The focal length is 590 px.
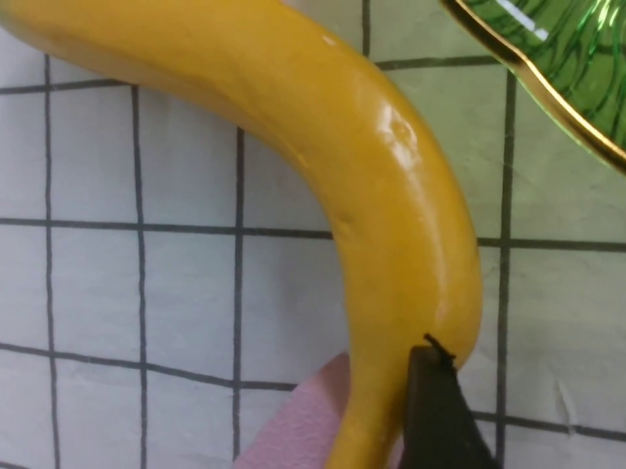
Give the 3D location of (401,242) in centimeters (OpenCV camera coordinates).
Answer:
(1.9, 0.2, 12.9)

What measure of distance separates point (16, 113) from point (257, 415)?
0.502 feet

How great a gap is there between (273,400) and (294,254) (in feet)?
0.159

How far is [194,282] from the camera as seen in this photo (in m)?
0.205

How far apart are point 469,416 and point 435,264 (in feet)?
0.149

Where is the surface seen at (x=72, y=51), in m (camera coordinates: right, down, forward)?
(-0.073, -0.056, 0.182)

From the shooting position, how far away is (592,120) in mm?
148

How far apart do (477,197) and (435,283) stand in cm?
4.7

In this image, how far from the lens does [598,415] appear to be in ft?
0.503

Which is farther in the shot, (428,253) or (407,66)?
(407,66)

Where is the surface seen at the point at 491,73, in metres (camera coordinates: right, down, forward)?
(0.049, -0.044, 0.162)

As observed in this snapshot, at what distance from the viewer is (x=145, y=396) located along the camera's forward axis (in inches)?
8.48

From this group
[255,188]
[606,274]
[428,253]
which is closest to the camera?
[428,253]

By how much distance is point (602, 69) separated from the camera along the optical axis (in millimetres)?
147

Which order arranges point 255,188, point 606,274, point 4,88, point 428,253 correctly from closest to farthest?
point 428,253 < point 606,274 < point 255,188 < point 4,88

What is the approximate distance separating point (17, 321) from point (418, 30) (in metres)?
0.191

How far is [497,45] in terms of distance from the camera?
0.509 feet

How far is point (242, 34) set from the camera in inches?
6.01

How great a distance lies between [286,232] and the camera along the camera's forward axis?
0.621 ft

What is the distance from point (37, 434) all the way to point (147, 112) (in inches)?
5.44

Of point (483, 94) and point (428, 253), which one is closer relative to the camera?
point (428, 253)

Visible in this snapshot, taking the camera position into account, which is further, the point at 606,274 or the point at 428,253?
the point at 606,274

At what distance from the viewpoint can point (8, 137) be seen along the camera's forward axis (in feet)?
0.784
